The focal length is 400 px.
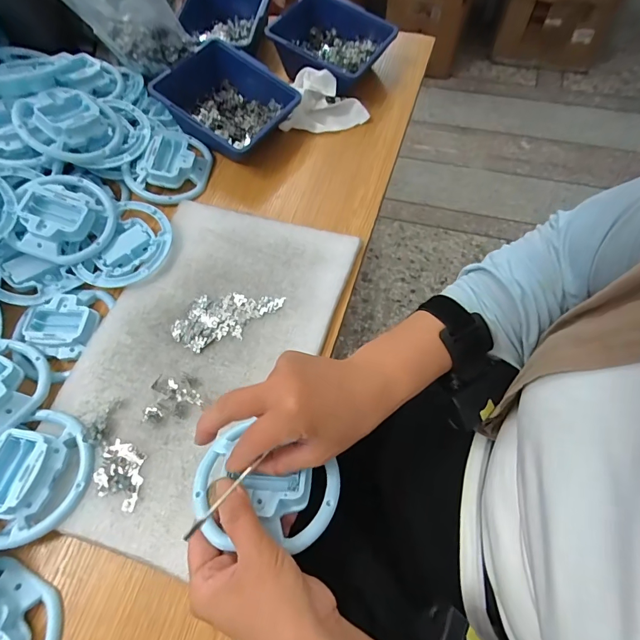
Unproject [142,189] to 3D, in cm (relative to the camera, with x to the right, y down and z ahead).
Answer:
(-20.3, -15.0, 46.3)

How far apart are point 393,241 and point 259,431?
3.679ft

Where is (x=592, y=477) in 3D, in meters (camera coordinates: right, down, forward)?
(0.132, 0.076, 0.195)

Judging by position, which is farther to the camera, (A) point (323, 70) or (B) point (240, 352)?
(A) point (323, 70)

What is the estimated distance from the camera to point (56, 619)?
0.970 feet

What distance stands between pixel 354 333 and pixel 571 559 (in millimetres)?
994

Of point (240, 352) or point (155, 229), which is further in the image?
point (155, 229)

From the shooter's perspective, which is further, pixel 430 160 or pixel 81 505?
pixel 430 160

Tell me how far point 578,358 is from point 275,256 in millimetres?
292

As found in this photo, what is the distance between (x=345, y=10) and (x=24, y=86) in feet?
1.284

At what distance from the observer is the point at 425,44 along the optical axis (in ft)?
1.901

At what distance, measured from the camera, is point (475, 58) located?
1.506m

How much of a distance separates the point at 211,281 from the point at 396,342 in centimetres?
21.0

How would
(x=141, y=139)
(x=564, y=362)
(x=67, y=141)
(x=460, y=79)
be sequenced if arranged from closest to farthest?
1. (x=564, y=362)
2. (x=67, y=141)
3. (x=141, y=139)
4. (x=460, y=79)

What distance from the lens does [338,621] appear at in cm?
24.3

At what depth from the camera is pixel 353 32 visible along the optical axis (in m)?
0.539

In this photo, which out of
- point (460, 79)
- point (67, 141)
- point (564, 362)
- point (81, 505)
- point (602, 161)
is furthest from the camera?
point (460, 79)

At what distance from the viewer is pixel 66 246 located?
1.391ft

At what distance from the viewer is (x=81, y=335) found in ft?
1.264

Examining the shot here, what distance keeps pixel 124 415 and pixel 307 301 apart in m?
0.194

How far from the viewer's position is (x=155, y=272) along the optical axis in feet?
1.378

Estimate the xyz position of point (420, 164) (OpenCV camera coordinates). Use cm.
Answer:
(34.5, -53.2, 138.4)

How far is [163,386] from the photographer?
36.4cm
